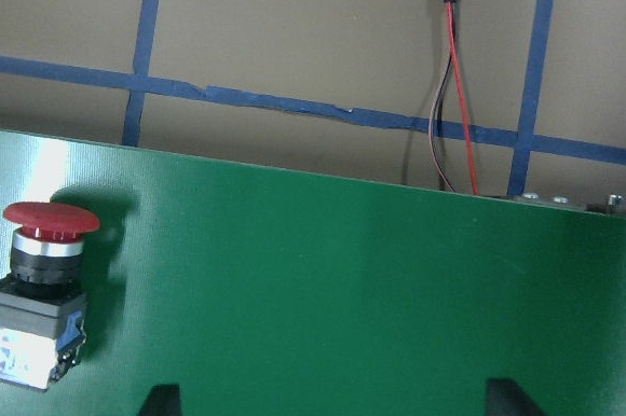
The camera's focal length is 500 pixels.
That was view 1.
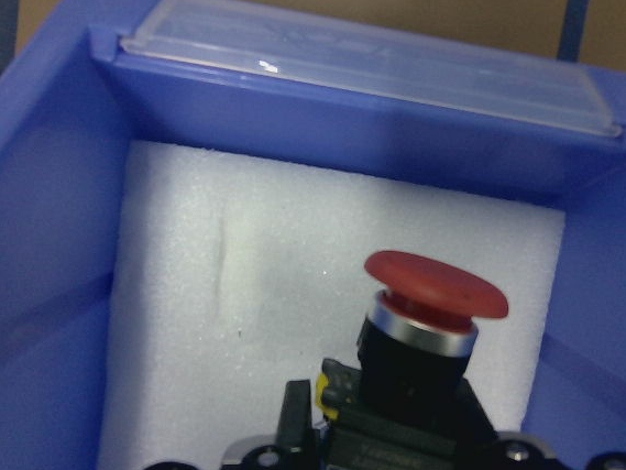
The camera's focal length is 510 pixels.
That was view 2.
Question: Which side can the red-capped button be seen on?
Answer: right

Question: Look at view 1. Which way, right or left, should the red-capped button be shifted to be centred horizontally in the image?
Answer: right

